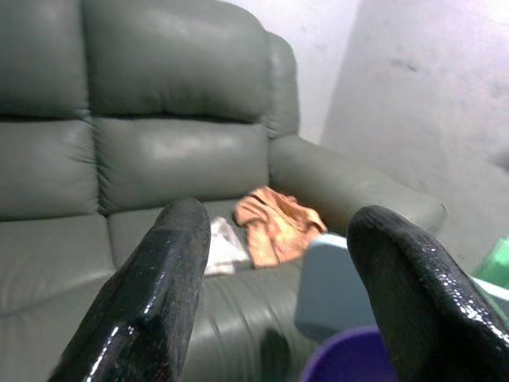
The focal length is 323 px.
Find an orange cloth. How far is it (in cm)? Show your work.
Location: (278, 227)
Opposite edges: (246, 236), (312, 209)
Apparent size = sqrt((312 - 246)^2 + (236 - 209)^2) = 71 px
Actual size ≈ 20.0 cm
Distance = focal length * actual size / apparent size = 323 * 20.0 / 71 = 91.0 cm
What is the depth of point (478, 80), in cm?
103.7
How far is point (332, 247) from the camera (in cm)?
49.7
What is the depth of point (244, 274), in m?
0.72
